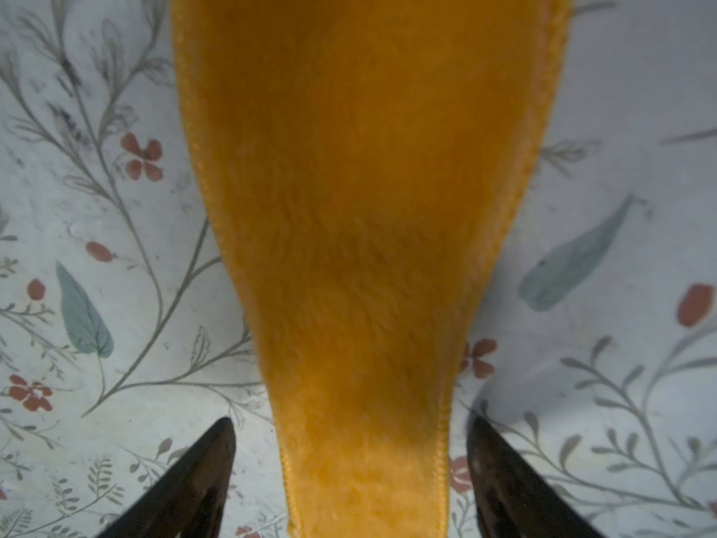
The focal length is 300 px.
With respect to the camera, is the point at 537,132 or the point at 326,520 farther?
the point at 326,520

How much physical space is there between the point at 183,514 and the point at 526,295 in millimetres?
95

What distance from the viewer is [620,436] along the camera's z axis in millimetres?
93

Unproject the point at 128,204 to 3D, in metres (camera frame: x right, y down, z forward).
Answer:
(-0.063, -0.016, 0.081)

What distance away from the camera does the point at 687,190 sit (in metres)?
0.066

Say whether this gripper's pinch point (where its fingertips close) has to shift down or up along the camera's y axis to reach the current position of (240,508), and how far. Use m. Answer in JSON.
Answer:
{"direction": "down", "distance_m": 0.045}

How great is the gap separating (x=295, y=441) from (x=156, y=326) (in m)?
0.056

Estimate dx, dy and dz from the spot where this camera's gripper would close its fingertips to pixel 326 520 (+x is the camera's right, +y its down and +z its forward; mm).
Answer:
(-10, 33, 10)

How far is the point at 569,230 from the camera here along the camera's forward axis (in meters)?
0.072

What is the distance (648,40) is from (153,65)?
103 mm

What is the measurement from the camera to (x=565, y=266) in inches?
2.96

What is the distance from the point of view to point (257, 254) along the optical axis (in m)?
0.077

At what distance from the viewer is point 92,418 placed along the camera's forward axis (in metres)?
0.117

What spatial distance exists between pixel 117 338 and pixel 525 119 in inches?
5.17

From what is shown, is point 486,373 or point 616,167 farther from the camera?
point 486,373

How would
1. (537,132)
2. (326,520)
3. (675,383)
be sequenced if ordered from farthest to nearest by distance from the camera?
(326,520) → (675,383) → (537,132)

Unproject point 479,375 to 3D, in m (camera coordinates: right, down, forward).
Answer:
(0.035, 0.029, 0.090)

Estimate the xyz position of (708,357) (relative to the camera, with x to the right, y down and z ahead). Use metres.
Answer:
(0.091, 0.021, 0.080)

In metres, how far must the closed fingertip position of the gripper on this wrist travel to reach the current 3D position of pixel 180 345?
0.063

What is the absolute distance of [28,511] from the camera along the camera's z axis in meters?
0.149

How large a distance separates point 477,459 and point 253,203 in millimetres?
92

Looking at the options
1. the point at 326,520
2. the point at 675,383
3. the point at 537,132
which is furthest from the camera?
the point at 326,520

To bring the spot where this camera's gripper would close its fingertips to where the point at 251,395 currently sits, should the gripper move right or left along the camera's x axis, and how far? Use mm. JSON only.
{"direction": "left", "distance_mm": 36}

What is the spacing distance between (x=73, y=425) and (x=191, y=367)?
67 millimetres

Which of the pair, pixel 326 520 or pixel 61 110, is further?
pixel 326 520

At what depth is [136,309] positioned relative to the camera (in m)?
0.095

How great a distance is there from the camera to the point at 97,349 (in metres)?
0.103
